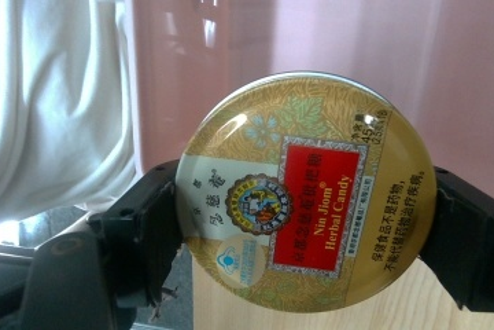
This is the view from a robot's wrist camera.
width of the round golden candy tin at pixel column 308, row 180 in scene	6.9 centimetres
closer to camera (the round golden candy tin at pixel column 308, row 180 vs the white cloth at pixel column 55, row 139)	the round golden candy tin
